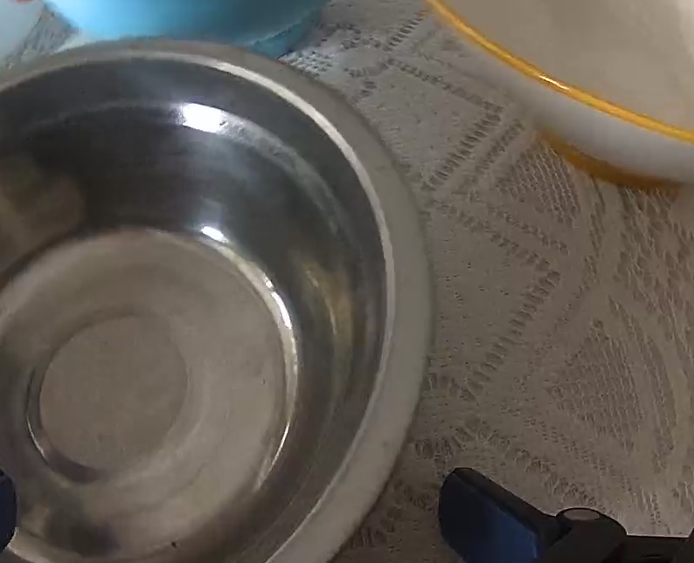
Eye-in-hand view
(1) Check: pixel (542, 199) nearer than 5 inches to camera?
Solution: nope
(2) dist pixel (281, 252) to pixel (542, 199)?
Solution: 3 inches
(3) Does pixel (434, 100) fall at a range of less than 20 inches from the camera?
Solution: yep
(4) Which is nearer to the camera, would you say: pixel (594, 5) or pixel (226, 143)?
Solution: pixel (226, 143)
